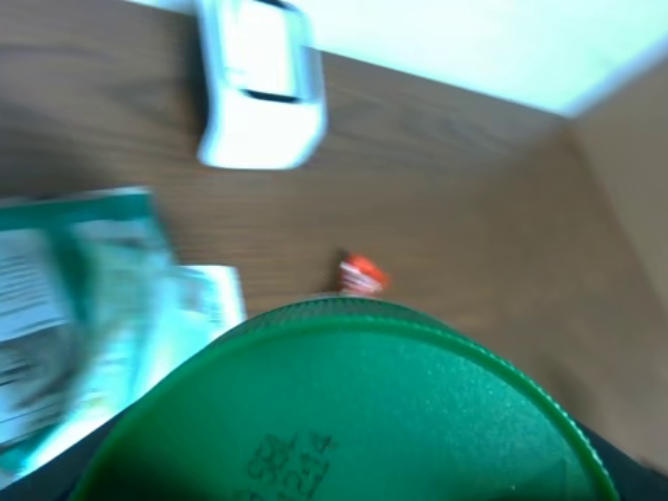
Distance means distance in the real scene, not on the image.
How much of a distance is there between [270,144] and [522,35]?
45.1cm

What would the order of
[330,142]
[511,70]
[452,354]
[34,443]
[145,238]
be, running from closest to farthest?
[452,354] → [34,443] → [145,238] → [330,142] → [511,70]

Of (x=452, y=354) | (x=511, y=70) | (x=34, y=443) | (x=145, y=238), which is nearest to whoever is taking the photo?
(x=452, y=354)

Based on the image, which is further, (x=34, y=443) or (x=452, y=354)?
(x=34, y=443)

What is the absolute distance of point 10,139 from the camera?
336 mm

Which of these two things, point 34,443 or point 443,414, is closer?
point 443,414

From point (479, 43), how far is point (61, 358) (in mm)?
616

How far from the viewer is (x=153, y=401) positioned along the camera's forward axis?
64 millimetres

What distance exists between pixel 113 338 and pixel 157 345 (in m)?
0.03

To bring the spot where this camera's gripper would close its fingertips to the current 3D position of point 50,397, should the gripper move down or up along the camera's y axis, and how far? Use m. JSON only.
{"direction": "down", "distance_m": 0.047}

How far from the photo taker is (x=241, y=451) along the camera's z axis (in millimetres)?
64

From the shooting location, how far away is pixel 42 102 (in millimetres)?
365

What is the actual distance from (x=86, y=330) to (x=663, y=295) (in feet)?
2.70

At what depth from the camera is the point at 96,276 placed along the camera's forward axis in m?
0.28

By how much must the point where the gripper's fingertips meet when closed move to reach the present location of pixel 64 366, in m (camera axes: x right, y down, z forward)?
(-0.155, 0.034, 0.165)

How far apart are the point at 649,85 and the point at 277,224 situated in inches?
26.58

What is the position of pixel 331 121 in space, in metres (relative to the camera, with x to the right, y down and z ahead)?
(-0.002, -0.156, 0.549)

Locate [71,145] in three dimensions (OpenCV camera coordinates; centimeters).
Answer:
(-21.0, -8.4, 36.0)

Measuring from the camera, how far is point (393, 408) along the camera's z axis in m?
0.06

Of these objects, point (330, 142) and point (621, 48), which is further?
point (621, 48)

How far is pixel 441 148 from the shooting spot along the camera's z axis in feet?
2.12

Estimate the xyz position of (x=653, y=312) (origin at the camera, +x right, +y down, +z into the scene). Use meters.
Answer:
(0.531, 0.103, 0.739)

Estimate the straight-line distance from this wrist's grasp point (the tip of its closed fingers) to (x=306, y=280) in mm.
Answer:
327

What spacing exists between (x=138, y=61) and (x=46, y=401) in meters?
0.33

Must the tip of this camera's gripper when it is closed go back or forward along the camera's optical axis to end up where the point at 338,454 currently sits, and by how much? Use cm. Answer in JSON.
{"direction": "back", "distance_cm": 3.1}

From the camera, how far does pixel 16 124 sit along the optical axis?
34.5 centimetres

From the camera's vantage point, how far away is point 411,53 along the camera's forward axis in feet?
2.00
